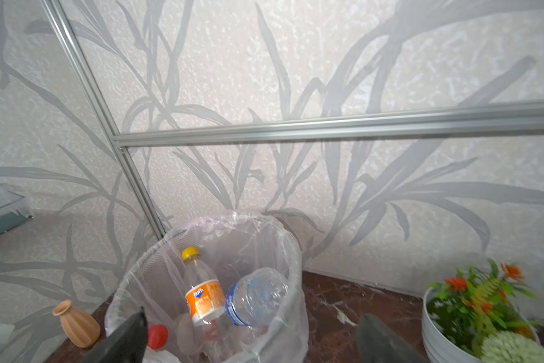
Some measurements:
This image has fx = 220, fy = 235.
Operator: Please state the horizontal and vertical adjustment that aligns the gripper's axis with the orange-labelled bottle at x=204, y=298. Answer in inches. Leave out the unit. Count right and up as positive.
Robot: (-2.7, -8.0)
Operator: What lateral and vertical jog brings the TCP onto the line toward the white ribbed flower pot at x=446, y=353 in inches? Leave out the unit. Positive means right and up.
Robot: (12.3, -10.6)
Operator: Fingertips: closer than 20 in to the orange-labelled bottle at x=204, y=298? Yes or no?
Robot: yes
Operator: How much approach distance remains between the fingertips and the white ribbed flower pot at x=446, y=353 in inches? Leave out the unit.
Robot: 5.5
